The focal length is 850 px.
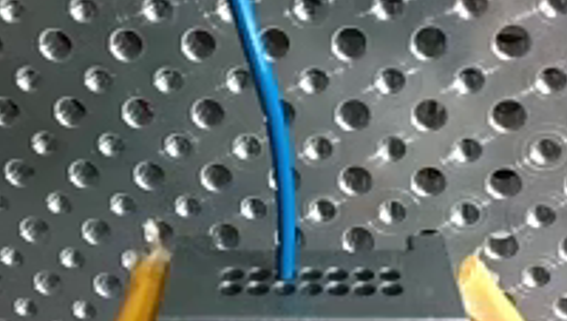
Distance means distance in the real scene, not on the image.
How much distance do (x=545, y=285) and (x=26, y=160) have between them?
0.508 ft

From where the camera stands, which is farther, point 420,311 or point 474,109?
point 474,109

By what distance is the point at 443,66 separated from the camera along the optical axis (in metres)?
0.22

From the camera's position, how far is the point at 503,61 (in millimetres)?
213

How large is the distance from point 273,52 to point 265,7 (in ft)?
0.04

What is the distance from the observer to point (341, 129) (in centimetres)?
22.9

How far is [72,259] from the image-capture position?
0.889 ft

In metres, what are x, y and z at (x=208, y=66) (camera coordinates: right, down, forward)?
(-0.020, -0.025, 0.228)

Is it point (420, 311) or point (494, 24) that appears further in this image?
point (494, 24)

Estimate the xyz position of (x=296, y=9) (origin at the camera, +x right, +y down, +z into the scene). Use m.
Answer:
(0.003, -0.038, 0.217)

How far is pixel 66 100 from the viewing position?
24.3cm

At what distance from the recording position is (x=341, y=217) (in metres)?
0.24

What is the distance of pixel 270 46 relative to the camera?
226 mm

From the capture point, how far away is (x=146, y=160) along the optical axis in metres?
0.24

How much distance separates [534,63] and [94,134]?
0.12 m

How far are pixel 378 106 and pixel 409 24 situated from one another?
24 mm

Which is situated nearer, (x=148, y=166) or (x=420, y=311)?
(x=420, y=311)
